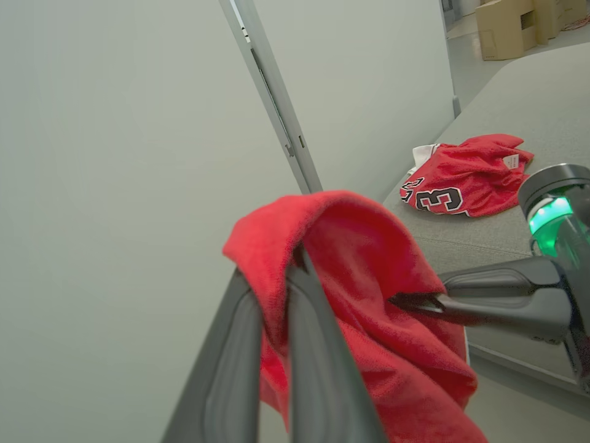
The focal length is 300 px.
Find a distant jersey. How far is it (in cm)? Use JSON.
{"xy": [461, 178], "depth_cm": 49.8}
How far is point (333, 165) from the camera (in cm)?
90.9
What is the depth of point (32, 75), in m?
0.443
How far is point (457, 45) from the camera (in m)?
2.811
